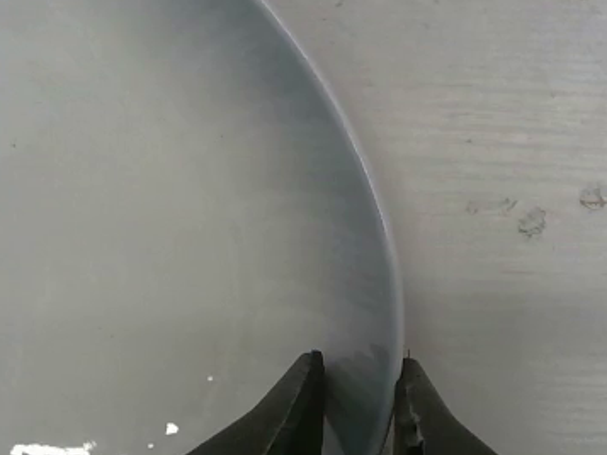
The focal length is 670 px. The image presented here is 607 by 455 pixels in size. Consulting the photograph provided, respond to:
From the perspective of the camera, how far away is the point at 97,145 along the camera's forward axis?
18.2 centimetres

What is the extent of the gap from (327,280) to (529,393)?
5.8 centimetres

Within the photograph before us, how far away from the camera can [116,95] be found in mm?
181

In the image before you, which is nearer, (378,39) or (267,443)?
(267,443)

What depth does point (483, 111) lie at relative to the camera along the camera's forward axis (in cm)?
16.0

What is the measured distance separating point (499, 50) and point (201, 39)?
0.241 ft

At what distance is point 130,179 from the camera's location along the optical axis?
0.180 meters

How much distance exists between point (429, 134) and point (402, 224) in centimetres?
2.3

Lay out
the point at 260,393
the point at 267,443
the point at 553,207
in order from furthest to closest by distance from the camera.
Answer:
the point at 260,393 → the point at 553,207 → the point at 267,443

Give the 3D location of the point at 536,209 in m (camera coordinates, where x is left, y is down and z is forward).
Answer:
(-0.056, -0.004, 0.155)

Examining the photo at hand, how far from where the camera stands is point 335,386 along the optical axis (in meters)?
0.167

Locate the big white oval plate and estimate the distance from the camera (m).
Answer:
(67, 172), 0.184 m

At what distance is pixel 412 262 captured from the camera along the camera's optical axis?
0.163m

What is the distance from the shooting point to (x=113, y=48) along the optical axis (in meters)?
0.181

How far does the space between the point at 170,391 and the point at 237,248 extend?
0.042m

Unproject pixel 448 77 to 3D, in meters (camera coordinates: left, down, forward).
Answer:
(-0.035, -0.036, 0.162)

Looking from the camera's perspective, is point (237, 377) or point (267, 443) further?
point (237, 377)

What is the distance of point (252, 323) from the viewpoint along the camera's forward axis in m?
0.175
